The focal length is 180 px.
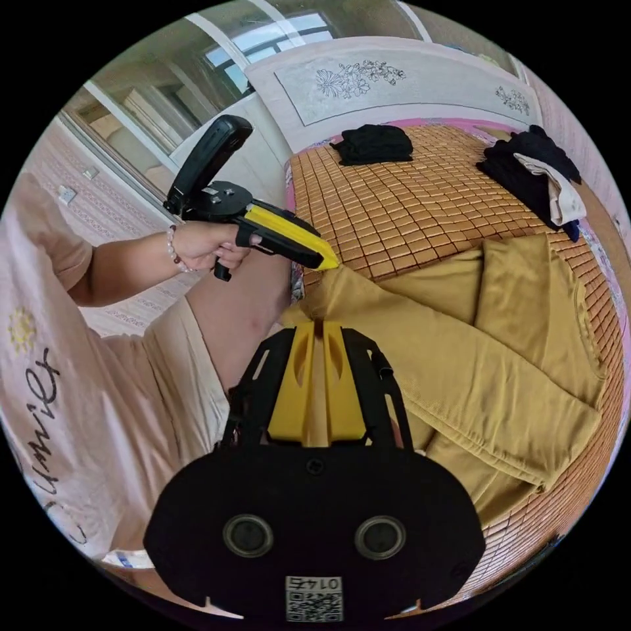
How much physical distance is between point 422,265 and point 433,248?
44 mm

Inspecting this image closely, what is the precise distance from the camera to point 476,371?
18.1cm

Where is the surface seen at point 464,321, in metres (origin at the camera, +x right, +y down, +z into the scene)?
(0.212, 0.000, 0.213)

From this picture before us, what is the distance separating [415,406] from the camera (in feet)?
0.66

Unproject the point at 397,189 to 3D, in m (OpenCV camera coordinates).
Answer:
(0.198, -0.322, 0.356)

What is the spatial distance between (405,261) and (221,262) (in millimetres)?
281

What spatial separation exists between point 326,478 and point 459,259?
13.61 inches

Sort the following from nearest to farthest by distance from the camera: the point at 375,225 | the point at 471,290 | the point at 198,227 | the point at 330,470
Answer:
the point at 330,470
the point at 198,227
the point at 471,290
the point at 375,225

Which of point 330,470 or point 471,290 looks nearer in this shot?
point 330,470

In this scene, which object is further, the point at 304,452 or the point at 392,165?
the point at 392,165

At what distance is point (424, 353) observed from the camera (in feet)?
0.71

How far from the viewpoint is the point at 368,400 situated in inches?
2.69

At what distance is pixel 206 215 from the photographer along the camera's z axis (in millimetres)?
138

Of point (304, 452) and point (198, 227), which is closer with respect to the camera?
point (304, 452)

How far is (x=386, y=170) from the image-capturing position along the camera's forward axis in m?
0.40

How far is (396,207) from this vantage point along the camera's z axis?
33.4cm

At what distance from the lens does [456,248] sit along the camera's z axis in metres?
0.25

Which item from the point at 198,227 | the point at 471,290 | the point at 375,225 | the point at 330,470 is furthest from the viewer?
the point at 375,225

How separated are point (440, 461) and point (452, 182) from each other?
22.69 inches

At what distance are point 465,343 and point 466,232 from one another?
8.66 inches

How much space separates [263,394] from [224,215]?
16.1cm

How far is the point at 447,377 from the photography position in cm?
19.6

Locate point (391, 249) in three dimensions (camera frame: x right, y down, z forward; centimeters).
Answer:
(13.5, -12.9, 30.0)
